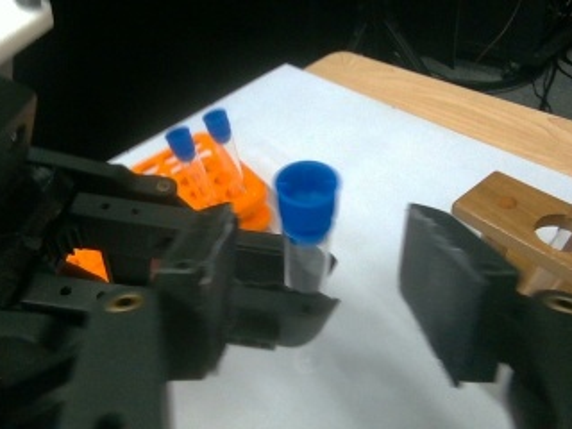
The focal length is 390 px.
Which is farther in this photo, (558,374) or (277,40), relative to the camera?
(277,40)

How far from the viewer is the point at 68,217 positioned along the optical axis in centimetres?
13.3

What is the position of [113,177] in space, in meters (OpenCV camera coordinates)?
(-0.065, -0.014, 0.144)

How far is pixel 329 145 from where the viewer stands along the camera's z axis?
1.308 ft

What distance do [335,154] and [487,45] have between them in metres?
1.31

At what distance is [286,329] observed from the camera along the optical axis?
0.396 feet

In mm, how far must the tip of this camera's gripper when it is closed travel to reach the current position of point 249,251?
27

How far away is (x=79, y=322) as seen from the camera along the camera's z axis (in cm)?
10.7

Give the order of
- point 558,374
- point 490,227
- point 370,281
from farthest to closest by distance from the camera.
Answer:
point 370,281 > point 490,227 > point 558,374

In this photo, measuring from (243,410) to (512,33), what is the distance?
1538 millimetres

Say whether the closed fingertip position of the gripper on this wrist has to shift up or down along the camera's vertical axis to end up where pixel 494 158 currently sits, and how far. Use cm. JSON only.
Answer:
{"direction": "up", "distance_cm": 5.5}

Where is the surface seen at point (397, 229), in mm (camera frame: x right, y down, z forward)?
(87, 12, 304)

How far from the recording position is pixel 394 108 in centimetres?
41.9

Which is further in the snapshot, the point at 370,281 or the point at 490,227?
the point at 370,281

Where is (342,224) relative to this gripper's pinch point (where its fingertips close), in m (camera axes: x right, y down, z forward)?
(0.039, 0.002, 0.208)

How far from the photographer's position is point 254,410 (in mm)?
232

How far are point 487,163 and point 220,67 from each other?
0.94 m

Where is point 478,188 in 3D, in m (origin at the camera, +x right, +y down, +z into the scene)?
(0.099, -0.013, 0.202)

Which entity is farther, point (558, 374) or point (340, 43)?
point (340, 43)

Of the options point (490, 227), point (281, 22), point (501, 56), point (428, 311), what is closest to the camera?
point (428, 311)

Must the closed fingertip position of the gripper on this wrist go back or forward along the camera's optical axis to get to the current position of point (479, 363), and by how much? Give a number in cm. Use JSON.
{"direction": "back", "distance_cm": 3.9}

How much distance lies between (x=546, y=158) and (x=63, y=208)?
382 millimetres

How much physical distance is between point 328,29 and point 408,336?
4.615ft

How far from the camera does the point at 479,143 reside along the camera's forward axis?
1.153 feet

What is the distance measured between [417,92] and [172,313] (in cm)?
46.5

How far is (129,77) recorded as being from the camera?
0.89 metres

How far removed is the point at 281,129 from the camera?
0.44 metres
